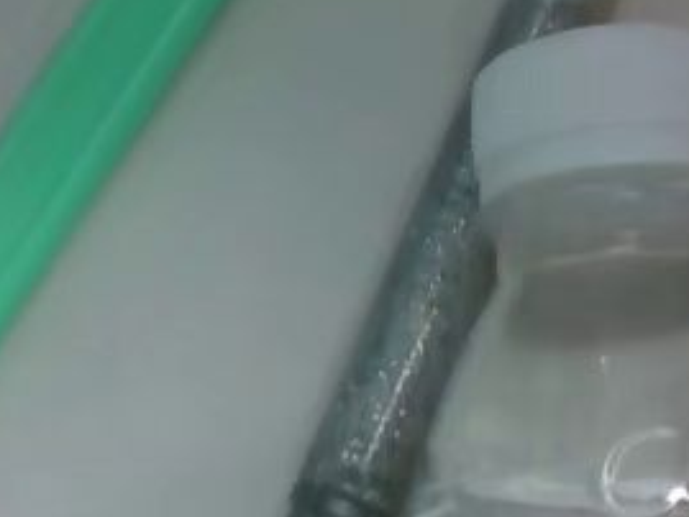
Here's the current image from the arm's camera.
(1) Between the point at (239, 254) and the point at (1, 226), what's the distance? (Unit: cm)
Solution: Approximately 3.3 cm.
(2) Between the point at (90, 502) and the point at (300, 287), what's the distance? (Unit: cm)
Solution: Approximately 4.1 cm.
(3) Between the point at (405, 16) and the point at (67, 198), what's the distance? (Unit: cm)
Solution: Approximately 5.6 cm.
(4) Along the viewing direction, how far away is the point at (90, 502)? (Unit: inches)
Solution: Approximately 8.1 in.
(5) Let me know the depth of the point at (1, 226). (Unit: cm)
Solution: Approximately 20.8 cm.
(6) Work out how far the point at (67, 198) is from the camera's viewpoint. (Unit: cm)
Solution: Approximately 20.9 cm.
